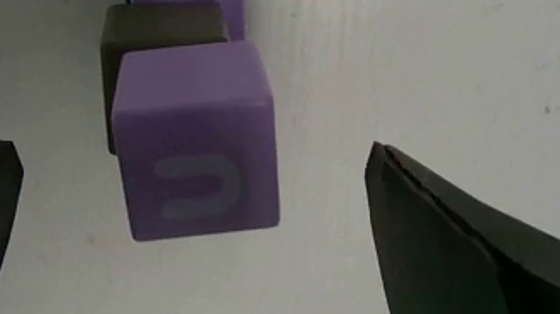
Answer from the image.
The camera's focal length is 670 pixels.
The camera is separated from the dark block near <150, 26> by 157 millimetres.
To grasp the purple block near <192, 111>, the gripper must open about 29 millimetres.
The range from the camera to the purple block near <192, 111> is 122 millimetres.
